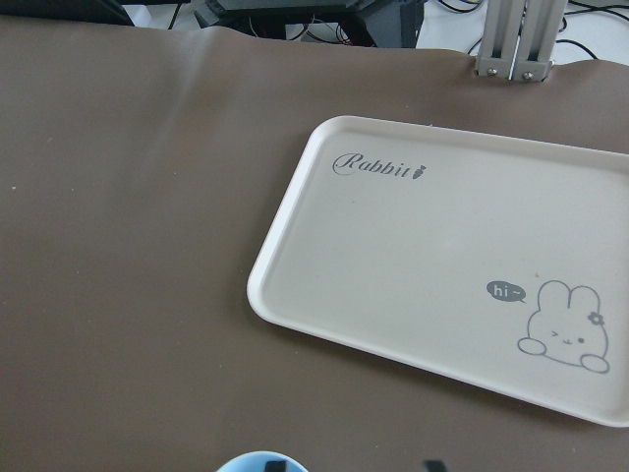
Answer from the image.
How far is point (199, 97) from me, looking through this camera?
approximately 52.9 centimeters
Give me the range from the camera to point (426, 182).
approximately 41.5 centimeters
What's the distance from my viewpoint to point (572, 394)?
approximately 31.2 centimeters
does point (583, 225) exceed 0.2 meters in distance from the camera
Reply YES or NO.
YES
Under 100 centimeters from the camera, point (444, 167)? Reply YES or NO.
YES
